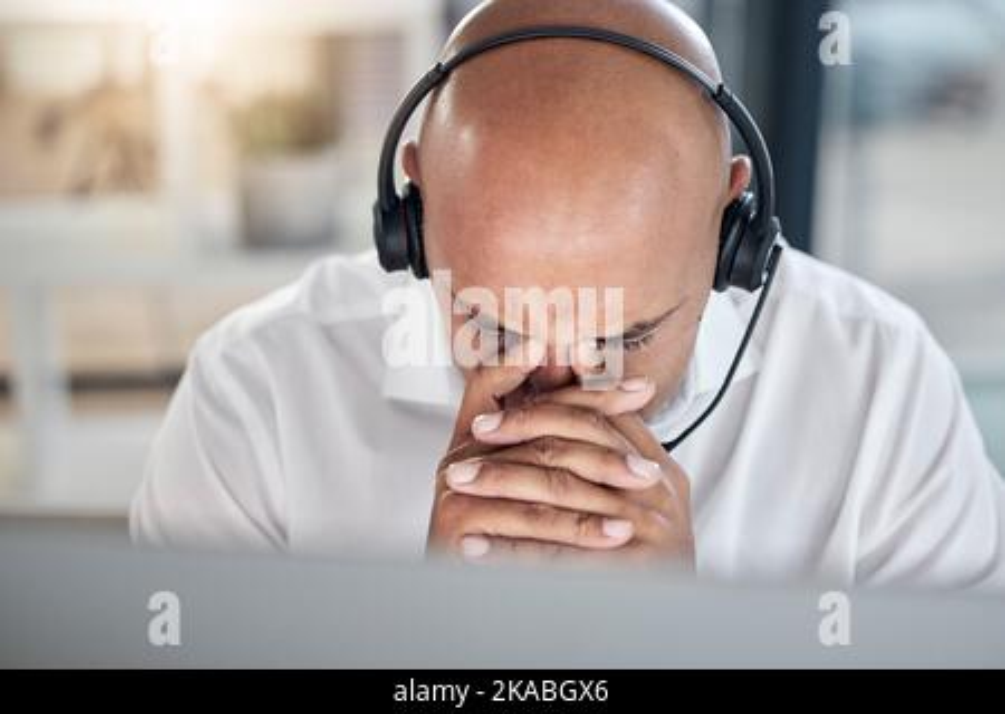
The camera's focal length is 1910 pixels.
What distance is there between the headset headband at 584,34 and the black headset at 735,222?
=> I get 0.131 m.
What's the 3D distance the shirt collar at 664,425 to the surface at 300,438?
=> Around 0.202 m.
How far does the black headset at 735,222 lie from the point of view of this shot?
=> It's about 0.936 m away.
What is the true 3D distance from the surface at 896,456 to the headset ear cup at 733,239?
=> About 0.153 m apart.
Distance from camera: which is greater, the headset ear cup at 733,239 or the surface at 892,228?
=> the surface at 892,228
